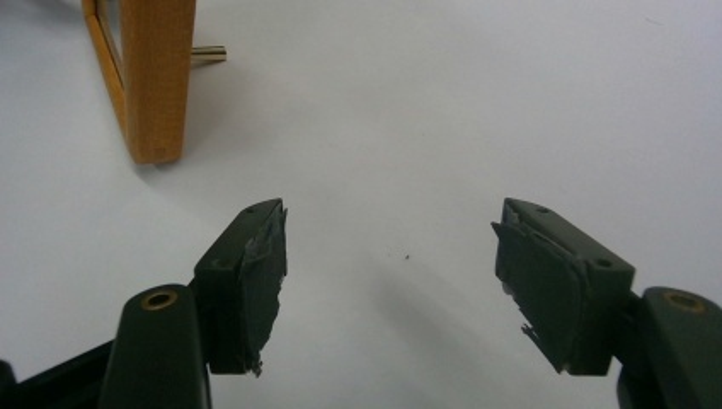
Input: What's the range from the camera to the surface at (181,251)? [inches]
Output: 6.2 inches
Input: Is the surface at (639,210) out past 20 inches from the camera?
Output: No
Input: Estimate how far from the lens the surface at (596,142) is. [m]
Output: 0.191 metres
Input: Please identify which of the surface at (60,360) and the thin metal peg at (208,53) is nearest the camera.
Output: The surface at (60,360)
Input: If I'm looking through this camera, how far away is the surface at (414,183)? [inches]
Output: 6.9 inches
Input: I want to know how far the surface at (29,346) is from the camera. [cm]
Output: 13.9 centimetres
